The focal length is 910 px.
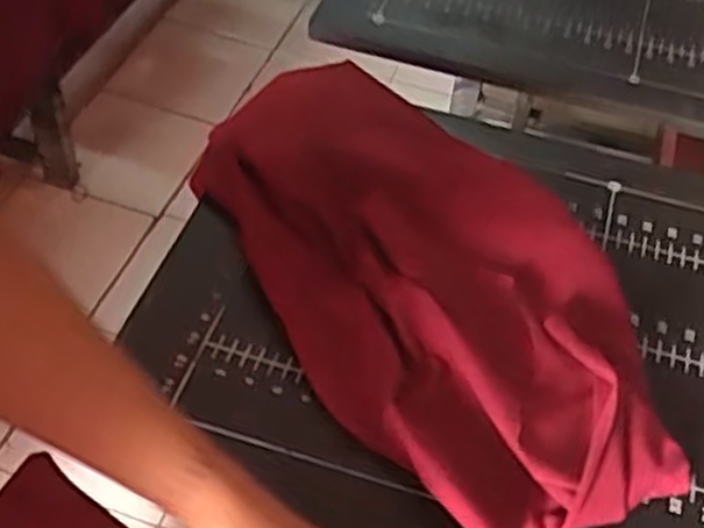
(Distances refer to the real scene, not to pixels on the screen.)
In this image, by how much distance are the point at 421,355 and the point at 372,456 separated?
83mm

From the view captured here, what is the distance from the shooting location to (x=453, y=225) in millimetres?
683

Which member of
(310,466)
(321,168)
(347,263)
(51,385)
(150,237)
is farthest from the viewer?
(150,237)

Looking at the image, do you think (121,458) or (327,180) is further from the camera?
(327,180)

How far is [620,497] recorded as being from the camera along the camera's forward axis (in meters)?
0.536

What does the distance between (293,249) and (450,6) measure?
0.401 metres

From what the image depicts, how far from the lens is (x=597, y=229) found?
0.731 meters

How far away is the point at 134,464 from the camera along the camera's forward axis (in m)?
0.471

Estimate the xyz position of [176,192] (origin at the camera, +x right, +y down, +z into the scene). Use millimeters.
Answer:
(-396, -161, 2055)

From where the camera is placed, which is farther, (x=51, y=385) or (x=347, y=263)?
(x=347, y=263)

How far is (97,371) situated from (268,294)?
204 mm

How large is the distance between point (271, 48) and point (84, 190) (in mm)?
687

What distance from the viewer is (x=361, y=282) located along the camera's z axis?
25.37 inches

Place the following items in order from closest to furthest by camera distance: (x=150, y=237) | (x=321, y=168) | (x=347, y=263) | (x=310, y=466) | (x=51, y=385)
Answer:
1. (x=51, y=385)
2. (x=310, y=466)
3. (x=347, y=263)
4. (x=321, y=168)
5. (x=150, y=237)

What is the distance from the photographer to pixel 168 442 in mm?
466

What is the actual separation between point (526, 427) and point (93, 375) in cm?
27.2

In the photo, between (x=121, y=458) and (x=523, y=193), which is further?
(x=523, y=193)

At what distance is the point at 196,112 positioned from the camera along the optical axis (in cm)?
243.7

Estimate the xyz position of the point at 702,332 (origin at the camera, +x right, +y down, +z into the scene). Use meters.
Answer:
(0.253, 0.049, 0.655)

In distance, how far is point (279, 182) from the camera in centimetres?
71.9

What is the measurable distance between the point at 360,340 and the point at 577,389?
148 mm

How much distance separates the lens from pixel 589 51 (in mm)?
918

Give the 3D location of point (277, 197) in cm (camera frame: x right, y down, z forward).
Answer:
(-5.8, -5.2, 70.5)
